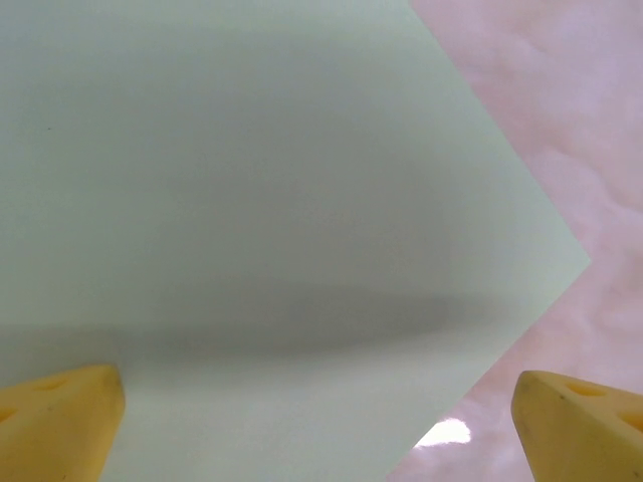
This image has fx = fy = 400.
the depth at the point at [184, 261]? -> roughly 0.092 m
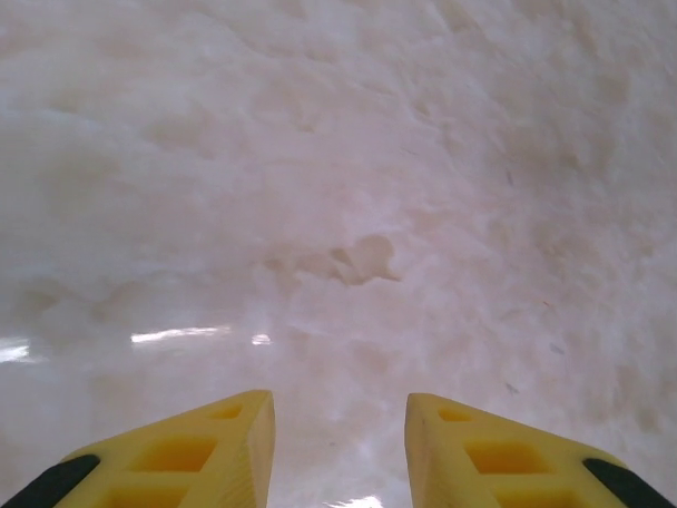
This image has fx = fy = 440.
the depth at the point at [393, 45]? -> roughly 0.273 m
